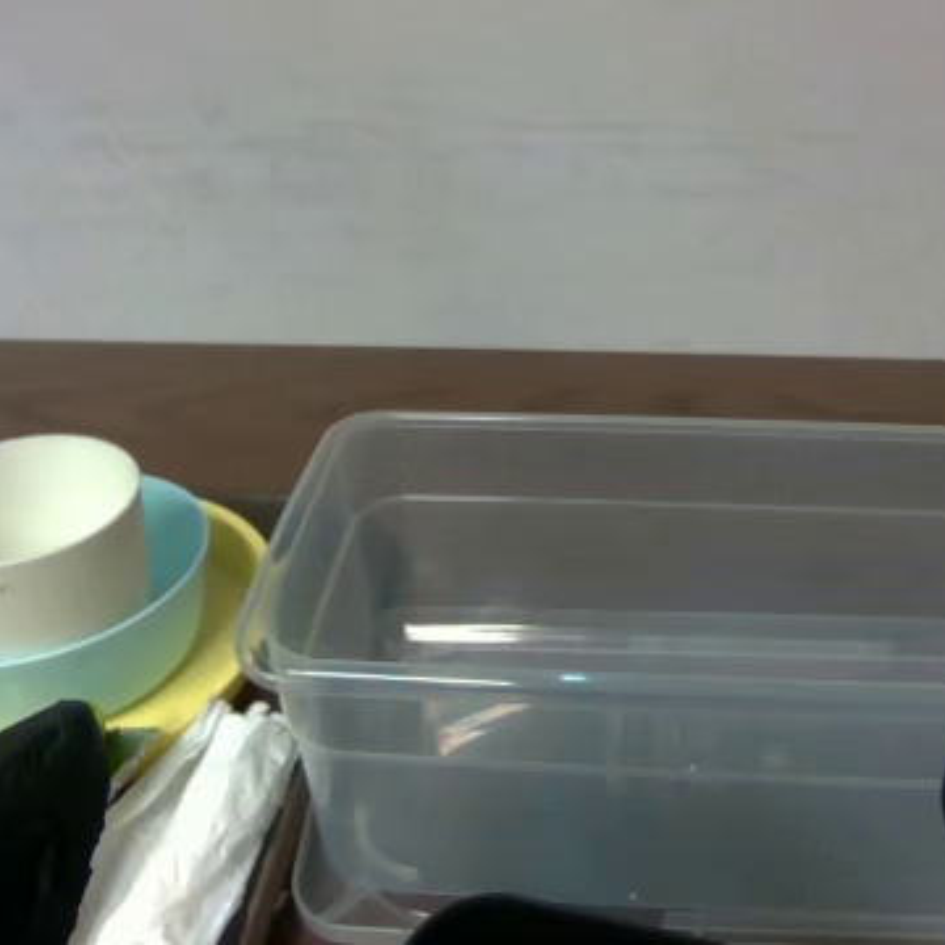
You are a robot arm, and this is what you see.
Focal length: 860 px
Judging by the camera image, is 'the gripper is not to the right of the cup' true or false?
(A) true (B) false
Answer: (B)
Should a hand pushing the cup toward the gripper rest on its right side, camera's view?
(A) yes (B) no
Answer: (B)
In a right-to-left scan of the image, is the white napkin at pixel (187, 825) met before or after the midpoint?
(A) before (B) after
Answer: (B)
